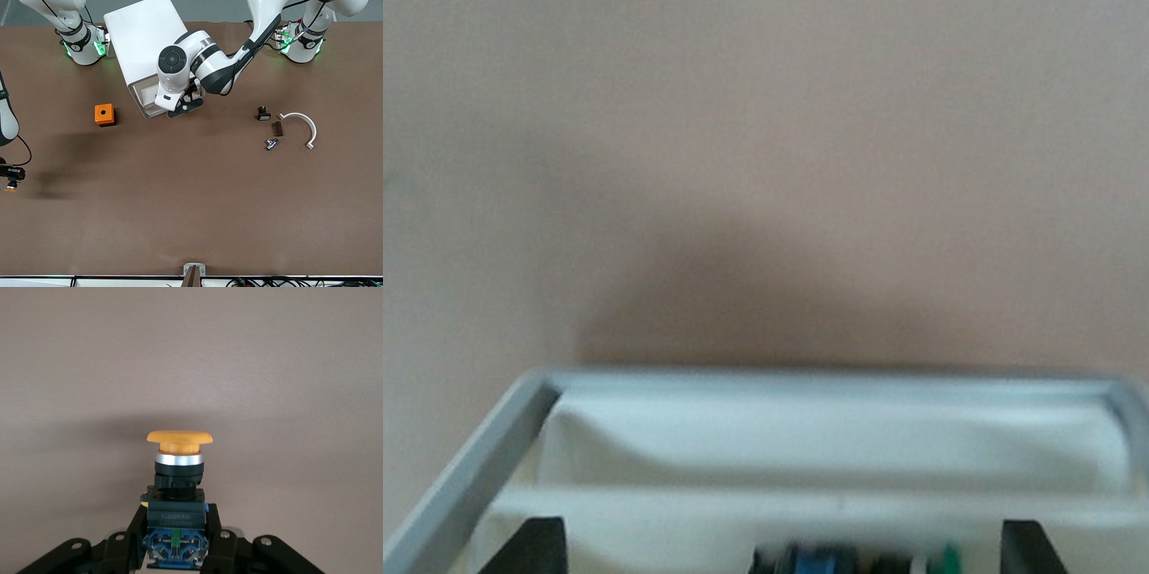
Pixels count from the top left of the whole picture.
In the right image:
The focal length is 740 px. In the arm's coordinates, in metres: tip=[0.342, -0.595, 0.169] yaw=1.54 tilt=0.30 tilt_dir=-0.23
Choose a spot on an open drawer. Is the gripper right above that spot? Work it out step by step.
Open drawer: at (825, 468)
Going straight down, the gripper lands at: (829, 275)
Offset right in the picture ≈ -0.002 m
Offset up in the picture ≈ -0.086 m
Picture right, in the arm's axes = (cos(yaw), sin(yaw)) = (cos(1.54), sin(1.54)) = (0.031, 1.000)
Picture up, in the arm's axes = (-sin(yaw), cos(yaw)) = (-1.000, 0.031)
Move = offset right × picture right + offset up × picture up = -0.002 × (0.031, 1.000) + (-0.086) × (-1.000, 0.031) = (0.086, -0.005) m
New position = tip + move = (0.342, -0.595) + (0.086, -0.005) = (0.428, -0.600) m
Length of the move = √(0.086² + (-0.005)²) = 0.086 m
Lined up (within 0.02 m)? 0.086 ≥ 0.02, so no
